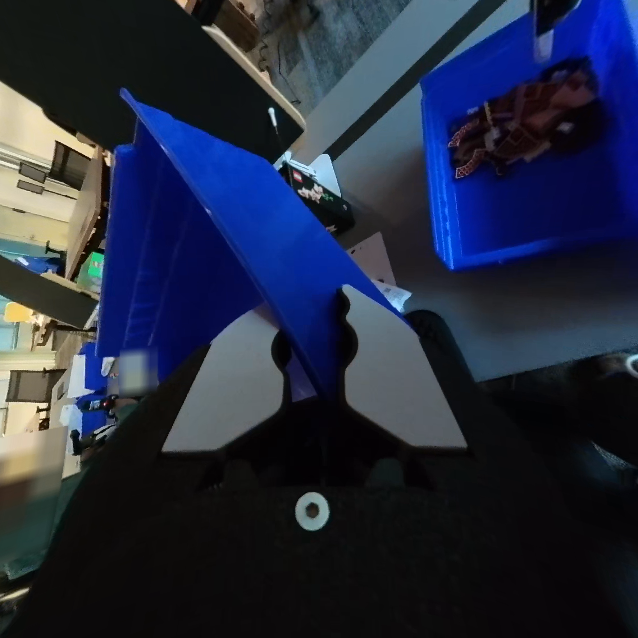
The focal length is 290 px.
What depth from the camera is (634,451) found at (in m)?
0.373

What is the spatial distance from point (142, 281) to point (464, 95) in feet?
1.760

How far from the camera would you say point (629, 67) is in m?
0.305

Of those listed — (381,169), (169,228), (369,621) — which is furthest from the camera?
(381,169)

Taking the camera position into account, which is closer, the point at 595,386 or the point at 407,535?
the point at 407,535

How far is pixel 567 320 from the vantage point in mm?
390

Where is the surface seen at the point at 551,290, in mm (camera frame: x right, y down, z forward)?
(318, -41, 403)

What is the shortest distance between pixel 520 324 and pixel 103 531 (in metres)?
0.496

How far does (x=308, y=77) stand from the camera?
180.0 cm

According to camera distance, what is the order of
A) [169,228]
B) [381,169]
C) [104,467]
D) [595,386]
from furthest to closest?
1. [381,169]
2. [595,386]
3. [169,228]
4. [104,467]

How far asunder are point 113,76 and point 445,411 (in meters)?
0.635

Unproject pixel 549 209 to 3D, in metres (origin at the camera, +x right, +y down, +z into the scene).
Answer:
(0.321, -0.154, 0.406)

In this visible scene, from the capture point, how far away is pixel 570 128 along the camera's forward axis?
1.264 ft

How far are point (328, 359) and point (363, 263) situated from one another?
1.715 ft

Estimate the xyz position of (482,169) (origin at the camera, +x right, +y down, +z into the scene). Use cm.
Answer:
(26.0, -24.1, 46.1)

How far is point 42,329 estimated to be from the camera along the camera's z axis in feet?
12.099

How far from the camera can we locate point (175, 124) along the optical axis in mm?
155

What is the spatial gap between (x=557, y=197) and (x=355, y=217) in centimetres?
34.4

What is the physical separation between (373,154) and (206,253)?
0.509 metres

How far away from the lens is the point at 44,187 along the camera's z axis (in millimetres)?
4744

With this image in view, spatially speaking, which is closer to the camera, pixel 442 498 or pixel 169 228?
pixel 442 498

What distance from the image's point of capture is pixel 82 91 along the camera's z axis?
44.0 centimetres

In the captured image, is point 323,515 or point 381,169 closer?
point 323,515
